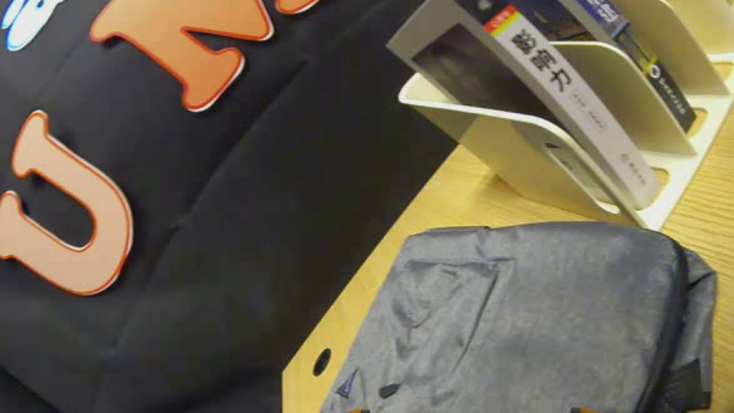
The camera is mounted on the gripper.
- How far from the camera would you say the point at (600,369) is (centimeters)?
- 18.7 centimeters
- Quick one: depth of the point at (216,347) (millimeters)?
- 742 millimeters
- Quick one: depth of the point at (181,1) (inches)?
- 20.6 inches
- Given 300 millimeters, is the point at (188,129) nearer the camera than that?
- no
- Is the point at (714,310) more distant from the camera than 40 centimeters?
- no
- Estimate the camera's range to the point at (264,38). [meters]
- 0.606 meters
